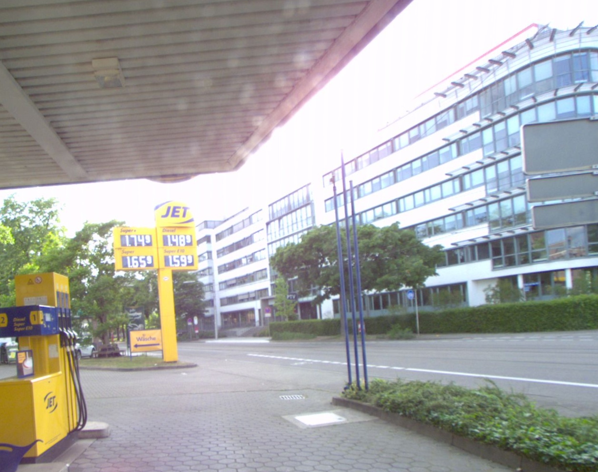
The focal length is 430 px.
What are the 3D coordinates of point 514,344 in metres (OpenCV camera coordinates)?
(9.66, 5.27, 22.36)

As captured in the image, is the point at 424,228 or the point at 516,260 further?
the point at 424,228

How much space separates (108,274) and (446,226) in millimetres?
31058

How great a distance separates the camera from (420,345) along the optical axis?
82.7 ft

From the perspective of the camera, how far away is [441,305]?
4006cm

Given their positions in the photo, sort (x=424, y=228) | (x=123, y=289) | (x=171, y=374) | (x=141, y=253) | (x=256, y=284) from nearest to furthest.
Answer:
(x=171, y=374), (x=141, y=253), (x=123, y=289), (x=424, y=228), (x=256, y=284)

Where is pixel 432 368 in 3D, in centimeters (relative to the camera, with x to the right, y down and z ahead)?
(430, 448, 1524)

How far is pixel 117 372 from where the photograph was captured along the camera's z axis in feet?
56.4

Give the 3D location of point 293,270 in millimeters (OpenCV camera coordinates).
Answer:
(-887, 3264, 41193)

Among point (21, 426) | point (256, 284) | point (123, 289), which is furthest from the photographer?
point (256, 284)

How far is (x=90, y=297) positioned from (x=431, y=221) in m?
33.0

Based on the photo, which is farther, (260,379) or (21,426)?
(260,379)

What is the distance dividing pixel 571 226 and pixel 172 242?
53.9 feet

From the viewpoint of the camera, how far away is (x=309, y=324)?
45.7 meters

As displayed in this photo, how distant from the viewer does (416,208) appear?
46536 mm

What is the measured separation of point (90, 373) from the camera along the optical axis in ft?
56.5

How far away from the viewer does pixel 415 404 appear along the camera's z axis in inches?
266

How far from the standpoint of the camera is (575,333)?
26.9 meters

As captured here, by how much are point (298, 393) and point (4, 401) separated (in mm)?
8009

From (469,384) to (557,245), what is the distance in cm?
3595

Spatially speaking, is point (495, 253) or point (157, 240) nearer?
point (157, 240)

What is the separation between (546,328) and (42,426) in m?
29.8

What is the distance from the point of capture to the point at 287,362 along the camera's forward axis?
19.8 metres
